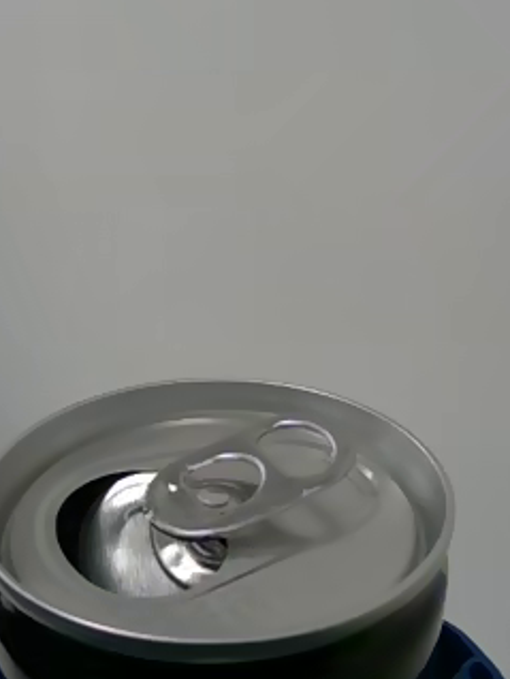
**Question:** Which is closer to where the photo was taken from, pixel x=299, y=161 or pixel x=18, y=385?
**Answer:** Pixel x=299, y=161, I think.

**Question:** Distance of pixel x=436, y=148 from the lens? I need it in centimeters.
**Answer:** Estimated at 40.9 centimeters.

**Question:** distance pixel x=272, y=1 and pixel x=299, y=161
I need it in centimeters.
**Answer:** Around 9.4 centimeters, point to point.

